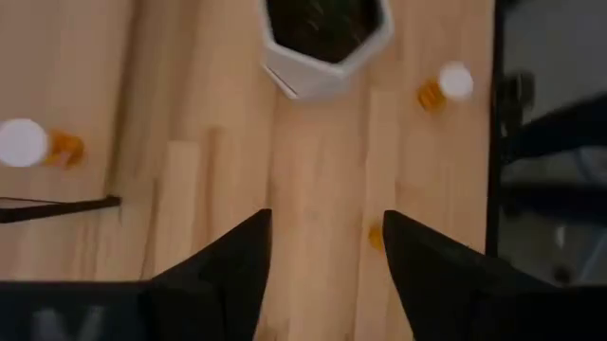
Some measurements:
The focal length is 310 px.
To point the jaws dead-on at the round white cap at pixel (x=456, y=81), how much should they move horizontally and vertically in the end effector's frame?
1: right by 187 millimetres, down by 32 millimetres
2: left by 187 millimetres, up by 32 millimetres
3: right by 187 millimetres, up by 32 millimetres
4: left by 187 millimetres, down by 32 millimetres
3
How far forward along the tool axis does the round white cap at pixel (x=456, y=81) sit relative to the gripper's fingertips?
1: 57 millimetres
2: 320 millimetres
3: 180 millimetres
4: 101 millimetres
2
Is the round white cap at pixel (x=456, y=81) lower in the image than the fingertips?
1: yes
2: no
2
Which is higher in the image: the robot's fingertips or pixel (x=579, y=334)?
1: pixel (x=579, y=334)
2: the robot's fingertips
2
